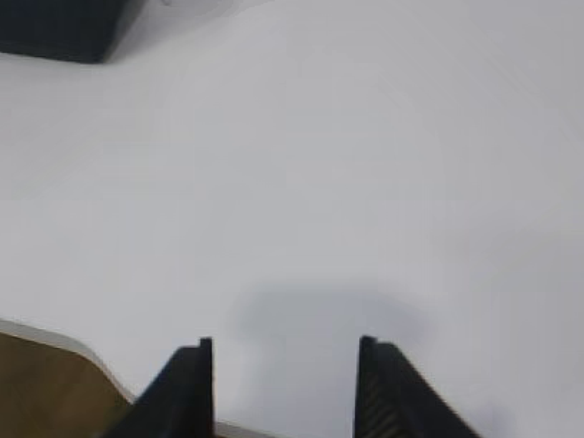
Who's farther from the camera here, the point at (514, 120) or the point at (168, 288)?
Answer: That's the point at (514, 120).
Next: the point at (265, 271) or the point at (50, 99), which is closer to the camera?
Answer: The closer one is the point at (265, 271).
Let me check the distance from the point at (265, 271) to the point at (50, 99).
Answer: They're about 20.5 cm apart.
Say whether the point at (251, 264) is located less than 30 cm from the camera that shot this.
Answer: No
